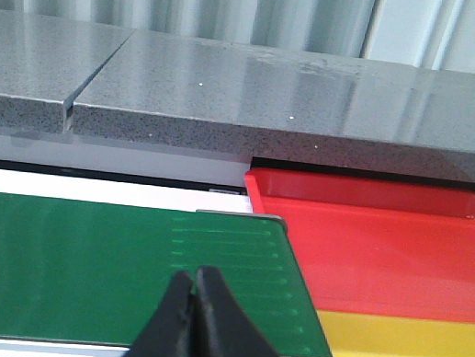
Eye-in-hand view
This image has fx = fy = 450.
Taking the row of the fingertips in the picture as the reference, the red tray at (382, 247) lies above it.
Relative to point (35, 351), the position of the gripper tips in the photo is higher.
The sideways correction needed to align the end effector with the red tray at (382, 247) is 201 millimetres right.
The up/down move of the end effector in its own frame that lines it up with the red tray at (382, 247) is 171 millimetres down.
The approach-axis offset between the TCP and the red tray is 343 millimetres.
